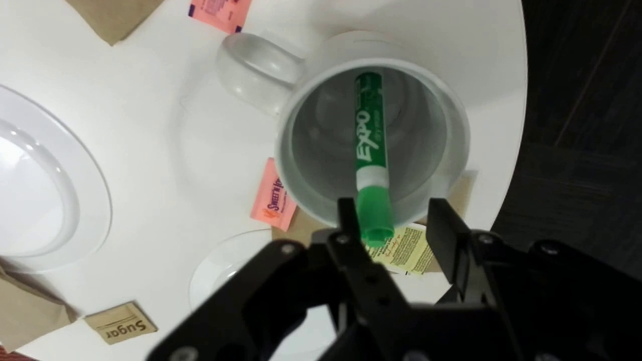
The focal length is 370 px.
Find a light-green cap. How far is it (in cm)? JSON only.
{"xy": [373, 197], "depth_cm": 17.8}
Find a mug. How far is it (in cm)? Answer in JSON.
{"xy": [299, 88], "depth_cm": 15.4}
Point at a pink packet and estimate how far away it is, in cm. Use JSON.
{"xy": [275, 206], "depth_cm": 31.1}
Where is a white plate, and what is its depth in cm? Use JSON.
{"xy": [54, 196], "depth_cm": 29.9}
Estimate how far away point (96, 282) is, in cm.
35.9
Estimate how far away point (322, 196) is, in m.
0.195
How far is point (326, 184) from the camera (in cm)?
20.7
